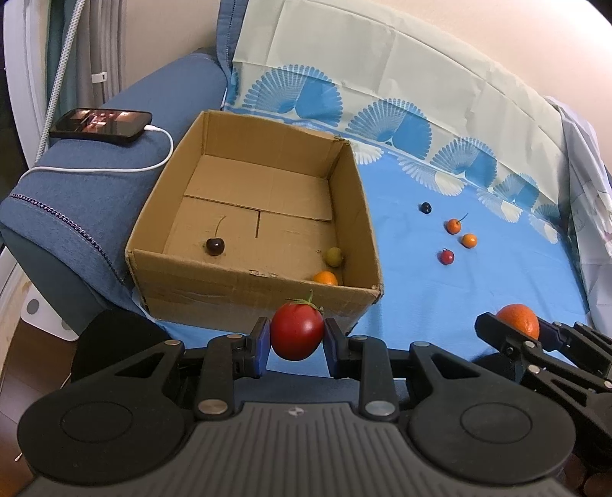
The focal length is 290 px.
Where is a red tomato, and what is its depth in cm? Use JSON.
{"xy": [296, 327], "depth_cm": 13.0}
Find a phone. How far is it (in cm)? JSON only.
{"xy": [115, 126], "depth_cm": 29.7}
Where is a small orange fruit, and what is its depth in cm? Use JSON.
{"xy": [519, 316], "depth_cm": 14.2}
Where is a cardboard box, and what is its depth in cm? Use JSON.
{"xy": [285, 187], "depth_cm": 52.2}
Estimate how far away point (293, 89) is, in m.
0.662
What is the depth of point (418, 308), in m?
0.454
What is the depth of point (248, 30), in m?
0.553
